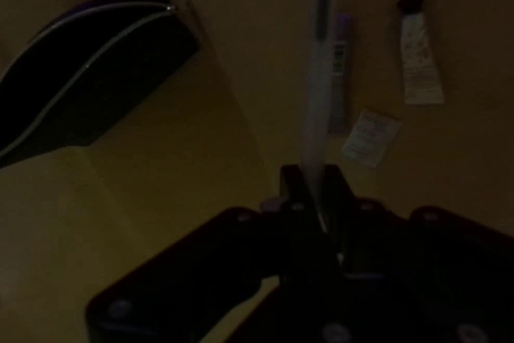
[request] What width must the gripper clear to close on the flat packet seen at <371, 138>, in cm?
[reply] About 3.3 centimeters
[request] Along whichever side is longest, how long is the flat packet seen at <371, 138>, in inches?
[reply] About 1.9 inches
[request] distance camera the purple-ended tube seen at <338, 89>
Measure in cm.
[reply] About 29.7 centimeters
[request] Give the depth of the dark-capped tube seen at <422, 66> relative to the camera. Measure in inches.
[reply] About 11.2 inches
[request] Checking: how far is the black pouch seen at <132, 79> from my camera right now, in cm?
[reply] About 28.4 centimeters
